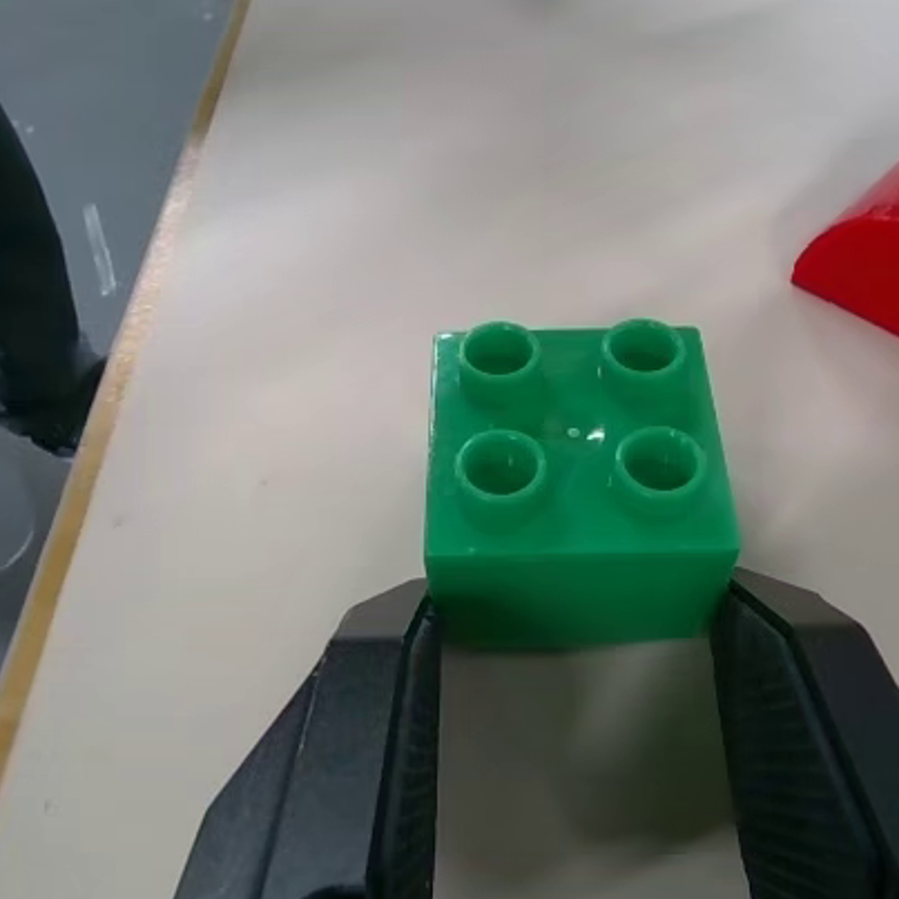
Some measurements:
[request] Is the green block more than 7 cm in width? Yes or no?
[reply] no
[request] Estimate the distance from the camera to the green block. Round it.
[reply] 8 cm
